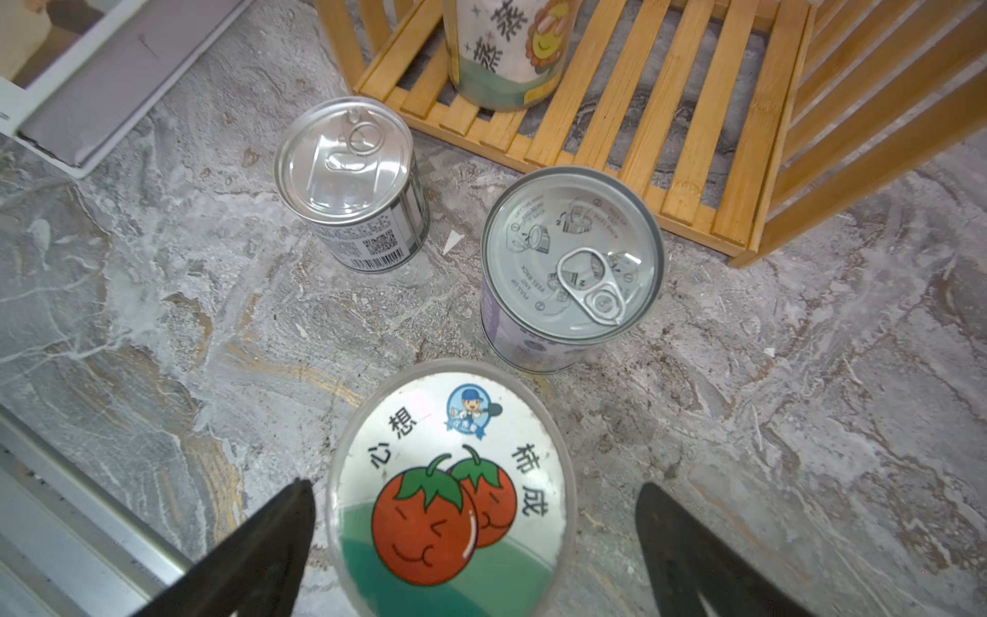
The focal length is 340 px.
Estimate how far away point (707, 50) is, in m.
0.274
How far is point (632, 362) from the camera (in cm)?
21.0
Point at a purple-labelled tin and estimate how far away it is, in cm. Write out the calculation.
Pixel: (573, 249)
Opposite edges: (482, 269), (663, 270)
Apparent span = √((663 - 482)² + (270 - 269)²) = 181 px
Physical span ≈ 7.4 cm
Distance = focal length × physical span / apparent span = 340 × 7.4 / 181 = 13.9 cm
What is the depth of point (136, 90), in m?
0.272
